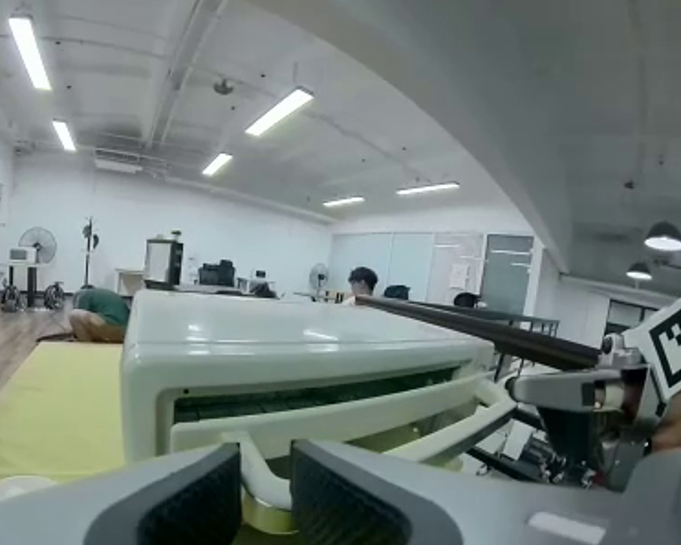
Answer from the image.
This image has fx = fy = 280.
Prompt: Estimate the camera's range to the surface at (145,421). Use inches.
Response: 4 in.

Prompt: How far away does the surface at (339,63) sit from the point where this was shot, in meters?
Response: 2.94 m.

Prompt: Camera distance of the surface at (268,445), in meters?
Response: 0.12 m.

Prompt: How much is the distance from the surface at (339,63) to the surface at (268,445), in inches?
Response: 150 in.

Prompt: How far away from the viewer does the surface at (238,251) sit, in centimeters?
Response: 595 cm.

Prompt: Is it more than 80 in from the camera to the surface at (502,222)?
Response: Yep.

